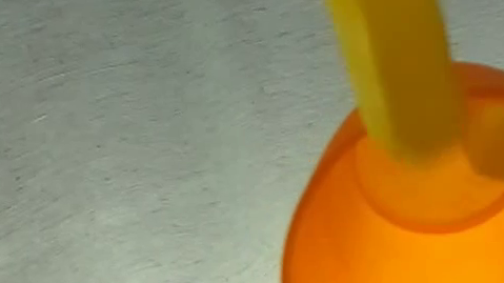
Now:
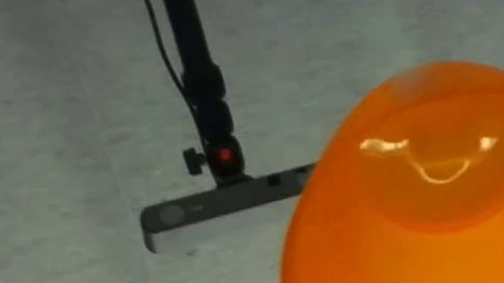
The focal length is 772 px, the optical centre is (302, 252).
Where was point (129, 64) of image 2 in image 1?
out of view
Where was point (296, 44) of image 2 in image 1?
out of view
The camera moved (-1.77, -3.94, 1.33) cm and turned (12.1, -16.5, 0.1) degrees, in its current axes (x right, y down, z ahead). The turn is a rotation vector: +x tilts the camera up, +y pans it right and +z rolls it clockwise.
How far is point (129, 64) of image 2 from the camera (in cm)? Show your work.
Same point in image 1: out of view, so can't triangulate
Depth ≈ 98.5 cm
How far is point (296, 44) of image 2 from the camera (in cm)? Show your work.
Same point in image 1: out of view, so can't triangulate
Depth ≈ 98.6 cm
